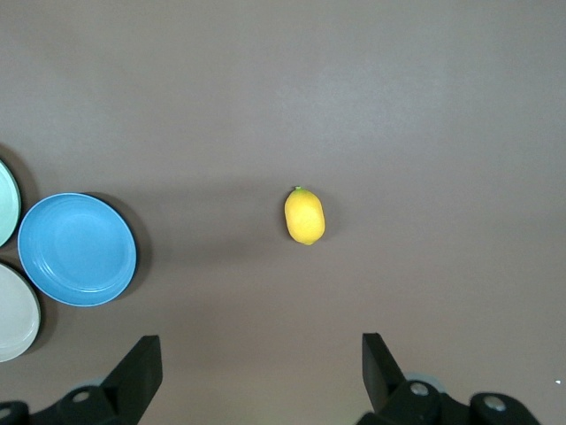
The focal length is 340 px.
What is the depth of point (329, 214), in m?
0.57
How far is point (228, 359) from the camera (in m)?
0.63
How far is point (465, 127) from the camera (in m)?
0.53
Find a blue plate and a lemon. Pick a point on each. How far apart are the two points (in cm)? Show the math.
Blue plate: at (75, 243), depth ≈ 58.4 cm
Lemon: at (303, 207), depth ≈ 51.5 cm
Gap in the image plane ≈ 39.3 cm
Depth gap = 58.4 - 51.5 = 6.9 cm
Distance = √(gap in the image plane² + depth gap²) = √(39.3² + 6.9²) = 39.9 cm
